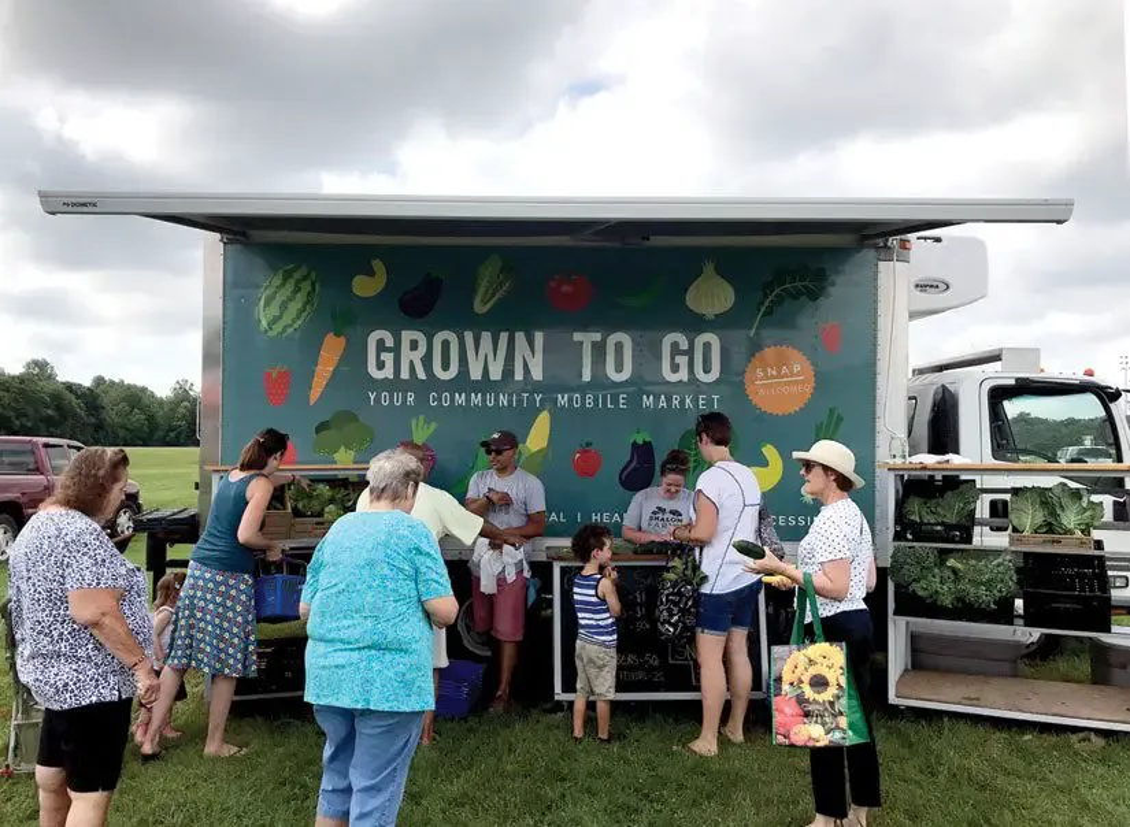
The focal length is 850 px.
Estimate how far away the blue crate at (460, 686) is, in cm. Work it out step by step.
Edges: (460, 659), (460, 719)
Actual span ≈ 34.6 cm
Apparent span = 719 − 659 = 60 px
Distance from the camera = focal length × actual span ÷ apparent span = 850 × 34.6 ÷ 60 = 490.2 cm
